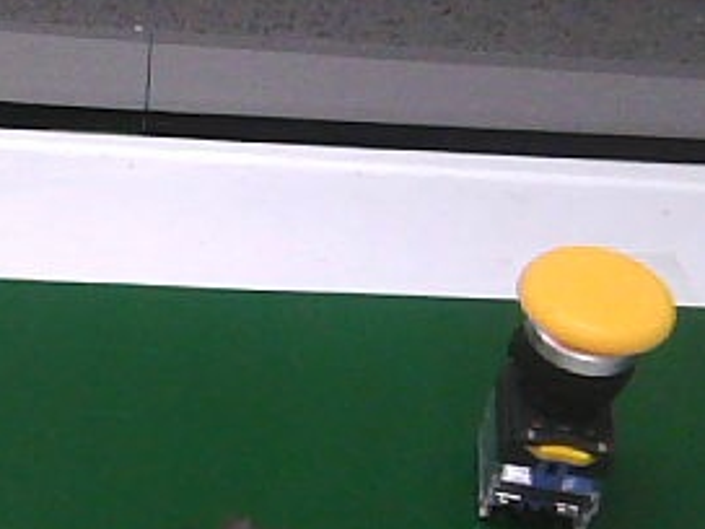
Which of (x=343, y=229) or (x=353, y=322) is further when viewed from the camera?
(x=343, y=229)

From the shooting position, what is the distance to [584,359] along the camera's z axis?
0.34 metres

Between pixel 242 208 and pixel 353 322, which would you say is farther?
pixel 242 208

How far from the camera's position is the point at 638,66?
617mm

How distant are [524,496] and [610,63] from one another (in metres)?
0.31

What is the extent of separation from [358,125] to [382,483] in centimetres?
29.4

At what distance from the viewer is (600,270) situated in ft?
1.14

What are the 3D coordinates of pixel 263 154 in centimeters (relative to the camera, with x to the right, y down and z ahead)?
(-4.3, -5.3, 61.1)

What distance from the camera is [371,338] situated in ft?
1.35

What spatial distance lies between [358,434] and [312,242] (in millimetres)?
194

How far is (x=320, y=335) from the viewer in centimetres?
41.0

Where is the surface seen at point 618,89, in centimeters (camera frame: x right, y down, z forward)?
(12.4, -8.2, 62.7)

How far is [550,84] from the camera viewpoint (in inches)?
24.49

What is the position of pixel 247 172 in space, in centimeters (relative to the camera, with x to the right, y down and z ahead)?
(-4.9, -4.3, 59.7)

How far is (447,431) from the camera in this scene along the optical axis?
385mm

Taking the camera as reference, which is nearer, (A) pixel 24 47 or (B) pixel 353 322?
(B) pixel 353 322

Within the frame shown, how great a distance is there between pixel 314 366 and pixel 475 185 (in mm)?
236

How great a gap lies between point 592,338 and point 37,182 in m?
0.32

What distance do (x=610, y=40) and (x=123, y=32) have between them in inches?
8.70

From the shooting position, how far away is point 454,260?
567 millimetres

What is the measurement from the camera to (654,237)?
0.60 meters
